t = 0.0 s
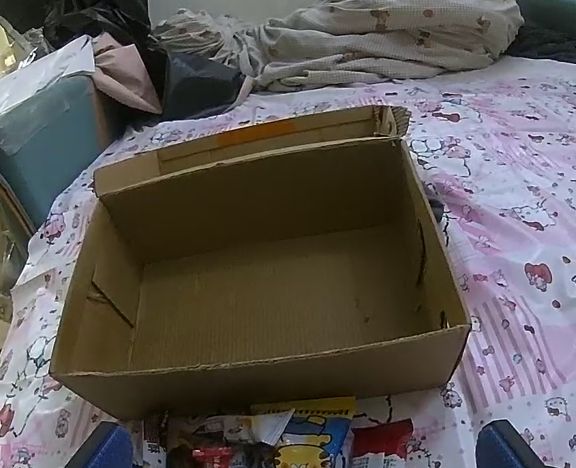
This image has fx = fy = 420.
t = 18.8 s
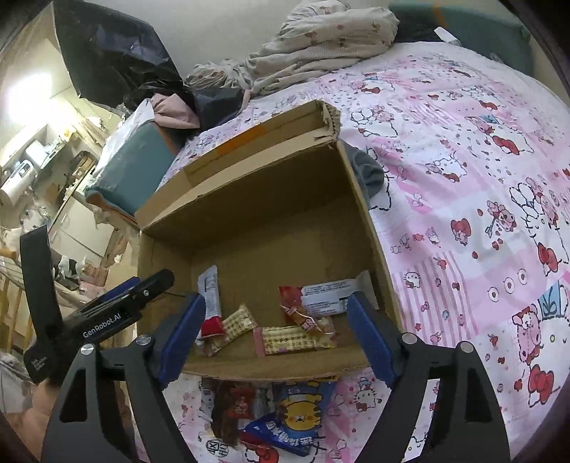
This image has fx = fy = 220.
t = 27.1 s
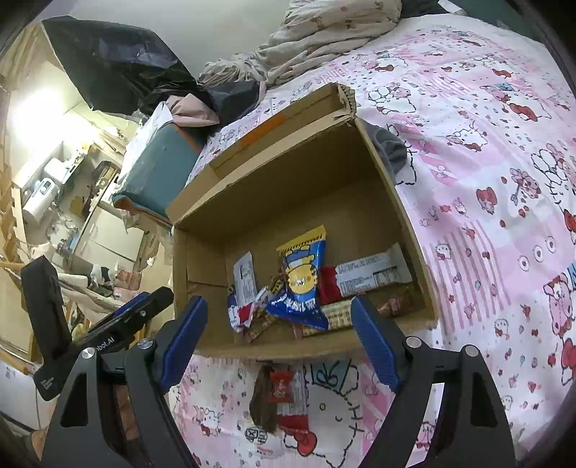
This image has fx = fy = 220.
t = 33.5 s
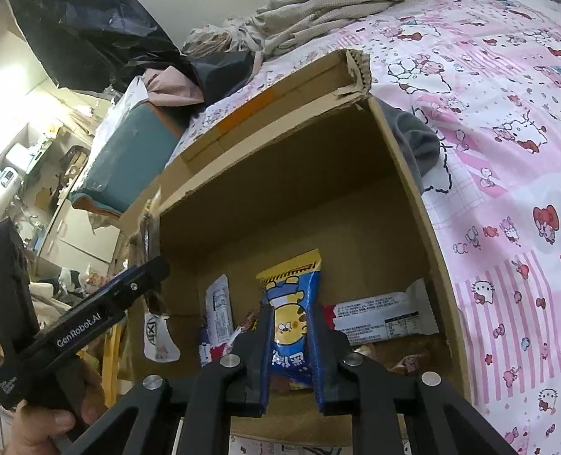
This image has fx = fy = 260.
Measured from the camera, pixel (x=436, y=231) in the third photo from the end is 0.205 meters away.
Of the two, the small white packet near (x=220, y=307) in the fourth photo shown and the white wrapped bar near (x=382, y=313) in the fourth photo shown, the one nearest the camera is the white wrapped bar.
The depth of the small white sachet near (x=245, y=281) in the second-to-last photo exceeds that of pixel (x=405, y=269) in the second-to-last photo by 0.108 meters.
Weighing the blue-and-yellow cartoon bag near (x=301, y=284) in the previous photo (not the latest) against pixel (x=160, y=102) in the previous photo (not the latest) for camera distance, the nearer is the blue-and-yellow cartoon bag near (x=301, y=284) in the previous photo (not the latest).
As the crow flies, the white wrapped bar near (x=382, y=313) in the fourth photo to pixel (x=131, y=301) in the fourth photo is 0.186 meters.
